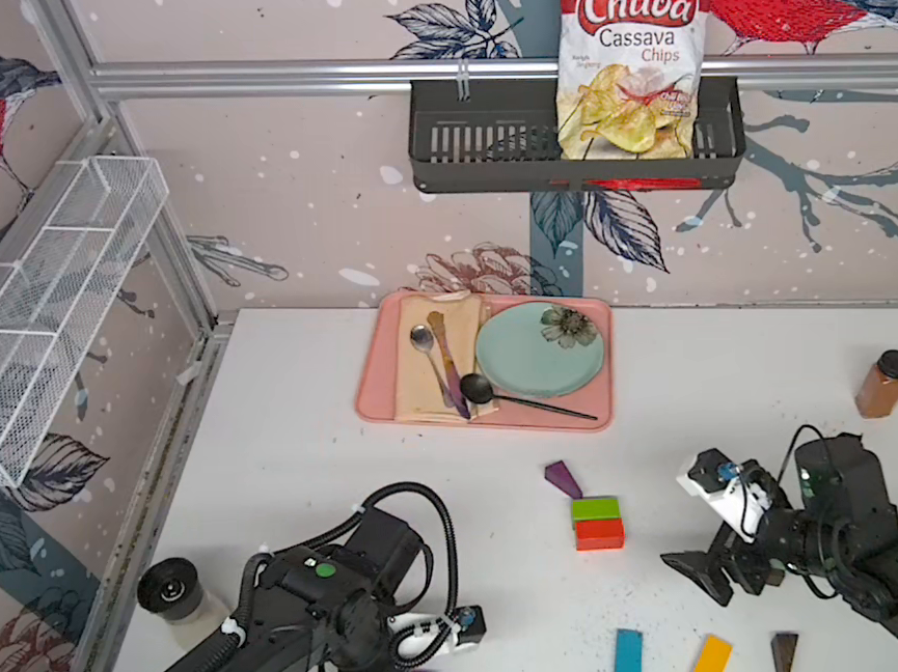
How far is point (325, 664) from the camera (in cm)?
59.1
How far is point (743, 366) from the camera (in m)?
1.153
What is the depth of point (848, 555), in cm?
62.7
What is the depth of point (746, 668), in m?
0.868
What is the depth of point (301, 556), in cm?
61.6
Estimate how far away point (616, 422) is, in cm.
109.3
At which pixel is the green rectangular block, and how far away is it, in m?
(581, 508), 0.983 m
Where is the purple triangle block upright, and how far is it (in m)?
(558, 473), 1.006 m
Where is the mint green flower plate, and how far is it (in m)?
(540, 348), 1.165 m
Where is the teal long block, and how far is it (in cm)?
(628, 643), 87.7 cm
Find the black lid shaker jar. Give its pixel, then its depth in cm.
(180, 592), 81.0 cm
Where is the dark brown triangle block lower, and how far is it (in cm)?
(784, 643), 85.9 cm
